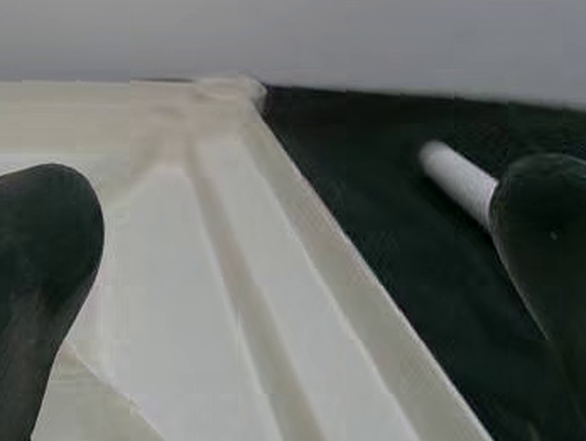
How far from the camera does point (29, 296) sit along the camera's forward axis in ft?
0.235

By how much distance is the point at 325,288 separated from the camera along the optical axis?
0.286 meters

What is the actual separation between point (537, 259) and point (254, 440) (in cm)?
15.8

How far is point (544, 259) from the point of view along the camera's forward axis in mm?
91

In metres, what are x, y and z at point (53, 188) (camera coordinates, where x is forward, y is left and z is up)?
(0.086, 0.030, 0.004)

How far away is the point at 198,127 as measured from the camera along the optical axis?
39.6 cm

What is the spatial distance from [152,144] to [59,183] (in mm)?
313

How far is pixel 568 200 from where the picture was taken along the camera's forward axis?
3.37 inches

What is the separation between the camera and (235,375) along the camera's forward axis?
25.7 cm

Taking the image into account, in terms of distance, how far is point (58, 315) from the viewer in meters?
0.081

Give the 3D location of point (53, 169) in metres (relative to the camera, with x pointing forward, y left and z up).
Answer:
(0.093, 0.033, 0.007)

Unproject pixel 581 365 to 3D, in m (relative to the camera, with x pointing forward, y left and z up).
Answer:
(0.084, -0.033, -0.017)

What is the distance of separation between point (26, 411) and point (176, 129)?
0.331 meters

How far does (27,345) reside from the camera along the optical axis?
0.072 meters

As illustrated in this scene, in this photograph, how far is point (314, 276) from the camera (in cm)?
29.3
